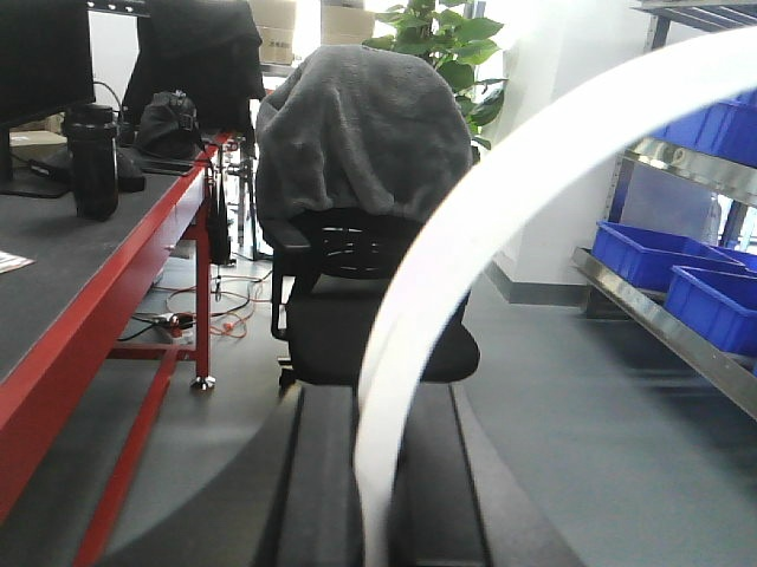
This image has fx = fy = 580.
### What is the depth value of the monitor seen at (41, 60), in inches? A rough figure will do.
approx. 47 inches

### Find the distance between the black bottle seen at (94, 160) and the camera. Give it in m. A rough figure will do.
approx. 1.06 metres

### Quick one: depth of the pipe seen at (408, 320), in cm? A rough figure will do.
approx. 8 centimetres

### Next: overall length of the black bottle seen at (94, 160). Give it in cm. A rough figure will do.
approx. 21 centimetres

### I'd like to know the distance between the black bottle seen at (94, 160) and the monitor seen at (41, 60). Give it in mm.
approx. 319 millimetres

